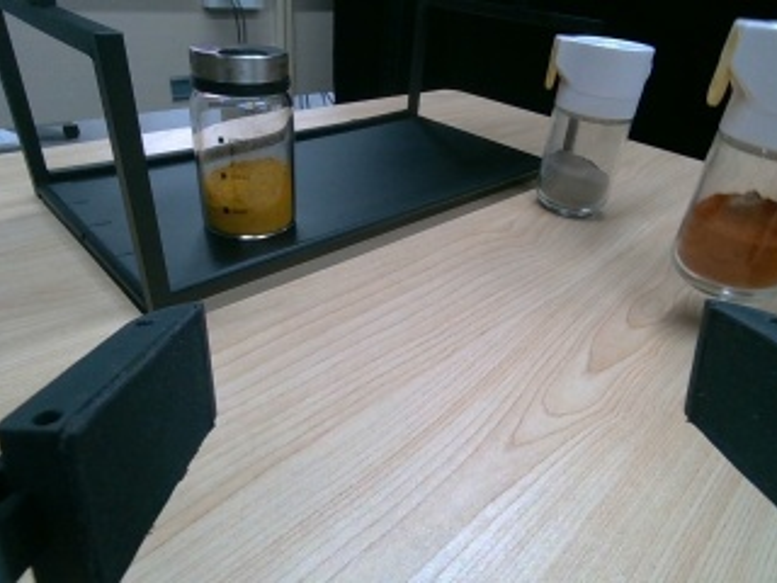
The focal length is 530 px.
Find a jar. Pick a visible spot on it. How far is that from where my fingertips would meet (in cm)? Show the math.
Where the fingertips would meet: at (438, 327), depth ≈ 11.4 cm
Jar: at (241, 103), depth ≈ 28.6 cm
Forward = object depth − fingertip depth = 28.6 − 11.4 = 17.2 cm
Right of the fingertips ≈ -9.2 cm
Down from the fingertips ≈ -11.0 cm
Total distance = √(forward² + right² + down²) = √(17.2² + (-9.2)² + (-11.0)²) = 22.4 cm
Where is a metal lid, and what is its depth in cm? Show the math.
Position in the image: (244, 64)
Edge pixels: (190, 65), (287, 65)
Size in the image = 287 − 190 = 97 px
True size ≈ 5.1 cm
Depth = focal length × true size ÷ size in the image = 530 × 5.1 ÷ 97 = 27.9 cm
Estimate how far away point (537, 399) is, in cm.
24.5
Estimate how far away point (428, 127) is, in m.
0.58
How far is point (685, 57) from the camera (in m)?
0.80
